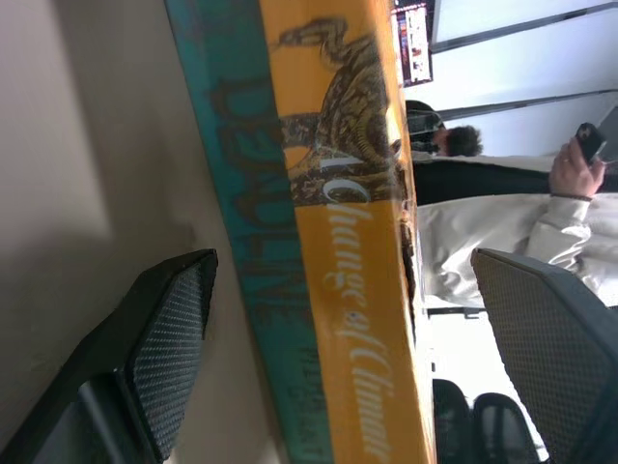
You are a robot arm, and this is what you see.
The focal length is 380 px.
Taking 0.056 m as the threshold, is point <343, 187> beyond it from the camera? yes
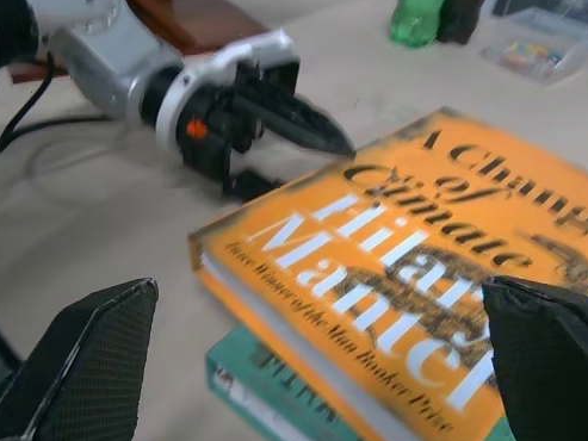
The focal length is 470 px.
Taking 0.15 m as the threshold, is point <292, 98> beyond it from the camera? yes
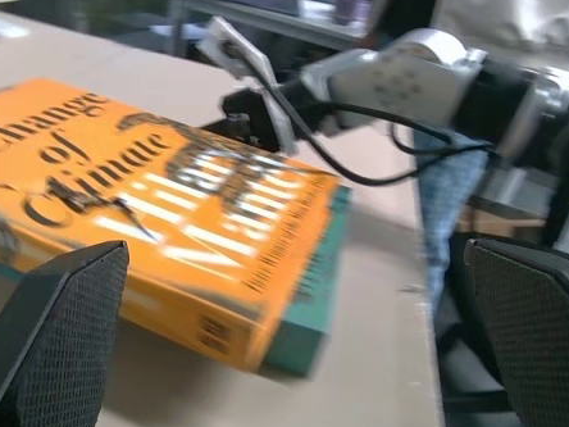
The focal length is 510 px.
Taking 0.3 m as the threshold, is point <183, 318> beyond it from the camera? no
